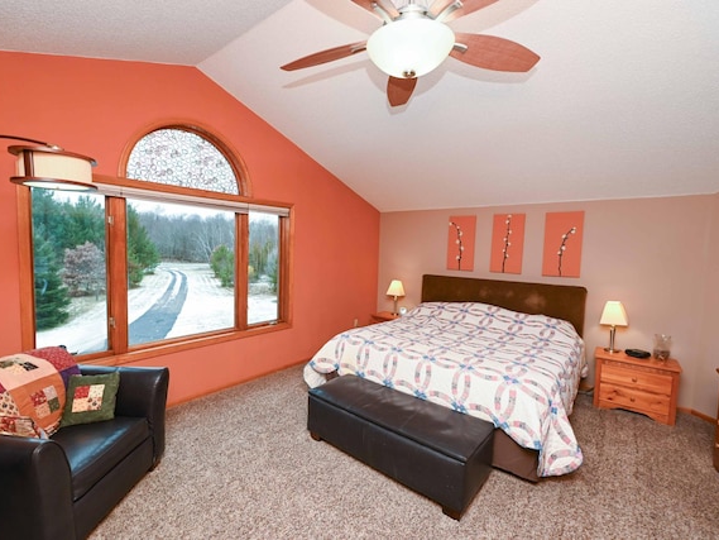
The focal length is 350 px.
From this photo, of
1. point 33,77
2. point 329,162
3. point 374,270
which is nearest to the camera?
point 33,77

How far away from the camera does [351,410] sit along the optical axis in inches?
95.3

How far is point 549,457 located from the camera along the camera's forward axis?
7.25ft

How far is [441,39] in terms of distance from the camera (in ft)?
4.32

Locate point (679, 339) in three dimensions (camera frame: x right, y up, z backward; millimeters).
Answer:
(3006, -654, -3384)

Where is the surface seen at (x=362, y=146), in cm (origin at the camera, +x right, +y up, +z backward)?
(2, 134, -375)

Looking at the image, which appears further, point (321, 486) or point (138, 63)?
point (138, 63)

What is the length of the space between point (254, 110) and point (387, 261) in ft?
9.30

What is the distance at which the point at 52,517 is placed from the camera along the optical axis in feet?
4.52

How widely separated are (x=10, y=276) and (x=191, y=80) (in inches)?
84.4

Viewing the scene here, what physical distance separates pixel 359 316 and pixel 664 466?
11.7 ft

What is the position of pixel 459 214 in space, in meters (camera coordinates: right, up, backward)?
(1.31, 0.74, -4.64)

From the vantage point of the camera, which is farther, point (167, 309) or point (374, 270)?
point (374, 270)

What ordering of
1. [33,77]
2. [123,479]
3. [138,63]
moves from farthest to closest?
[138,63] > [33,77] > [123,479]

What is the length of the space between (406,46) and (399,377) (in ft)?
7.34

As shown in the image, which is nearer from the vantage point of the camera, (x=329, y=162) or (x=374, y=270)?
(x=329, y=162)

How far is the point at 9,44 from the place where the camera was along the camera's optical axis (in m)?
2.11

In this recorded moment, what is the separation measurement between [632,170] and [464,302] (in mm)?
2130

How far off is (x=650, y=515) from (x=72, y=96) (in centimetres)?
462

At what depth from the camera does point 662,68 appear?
6.99 feet

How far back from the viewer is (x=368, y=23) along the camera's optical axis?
226cm

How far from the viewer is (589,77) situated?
2310 mm

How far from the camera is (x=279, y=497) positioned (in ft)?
6.79
